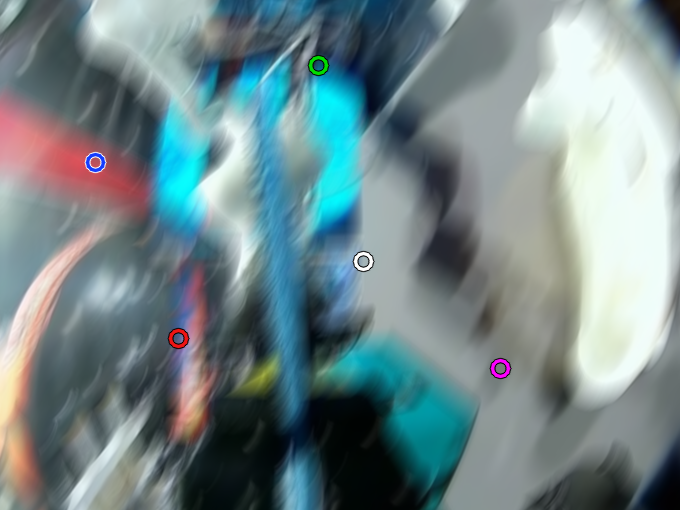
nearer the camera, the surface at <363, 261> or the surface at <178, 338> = the surface at <363, 261>
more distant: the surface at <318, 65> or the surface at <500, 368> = the surface at <318, 65>
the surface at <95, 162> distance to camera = 2.46 m
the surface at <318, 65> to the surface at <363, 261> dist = 2.39 m
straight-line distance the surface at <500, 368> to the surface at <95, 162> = 4.66 m
